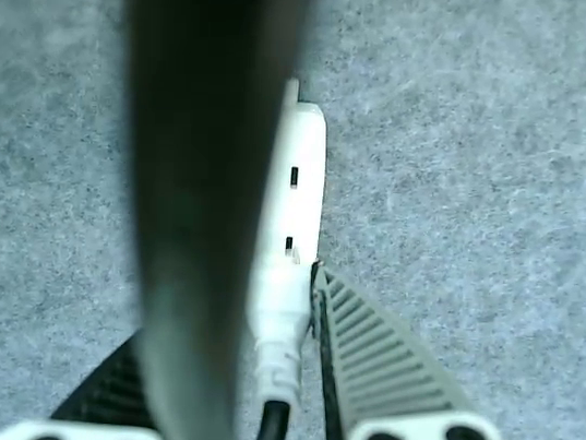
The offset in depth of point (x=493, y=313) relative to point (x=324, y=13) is 4.3 cm.
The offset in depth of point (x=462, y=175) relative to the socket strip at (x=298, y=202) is 2.2 cm.
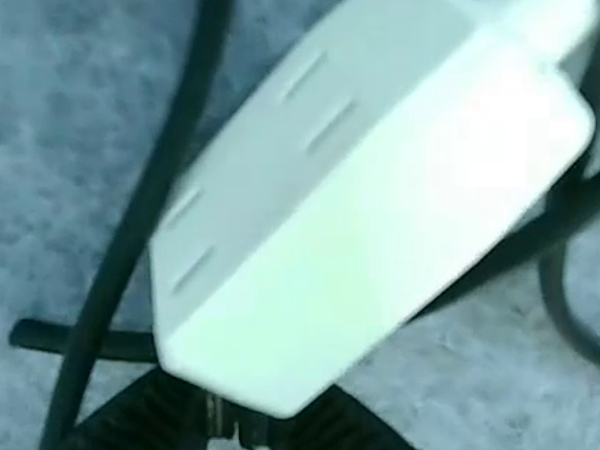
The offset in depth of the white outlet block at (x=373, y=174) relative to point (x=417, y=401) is -4.9 cm.
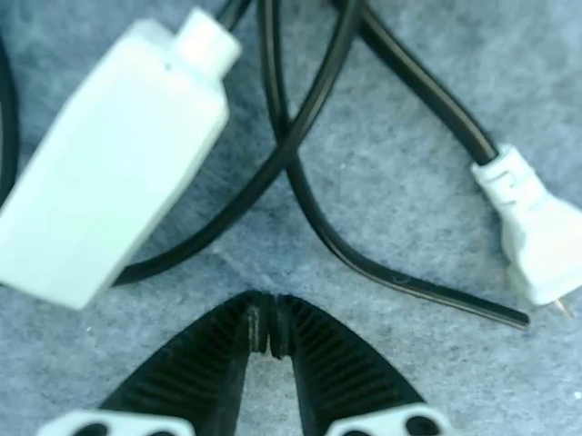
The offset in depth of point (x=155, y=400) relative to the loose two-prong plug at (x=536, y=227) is -2.7 cm.
